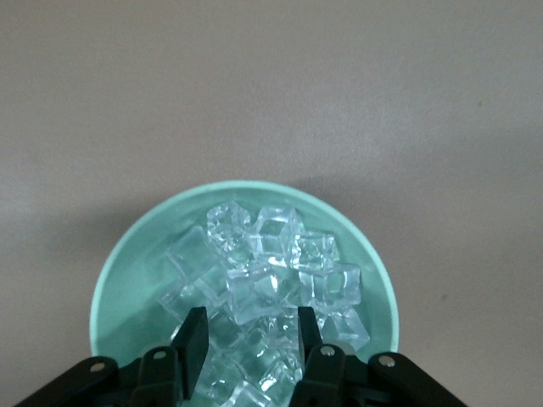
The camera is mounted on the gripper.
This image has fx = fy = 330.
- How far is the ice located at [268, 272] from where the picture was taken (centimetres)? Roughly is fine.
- 18 centimetres
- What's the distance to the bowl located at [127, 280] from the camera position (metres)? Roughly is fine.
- 0.15 metres
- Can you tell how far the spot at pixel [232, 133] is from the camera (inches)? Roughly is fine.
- 7 inches
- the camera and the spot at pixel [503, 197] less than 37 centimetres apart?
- Yes
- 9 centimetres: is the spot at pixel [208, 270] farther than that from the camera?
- Yes
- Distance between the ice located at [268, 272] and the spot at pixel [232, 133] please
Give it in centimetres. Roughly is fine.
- 8 centimetres
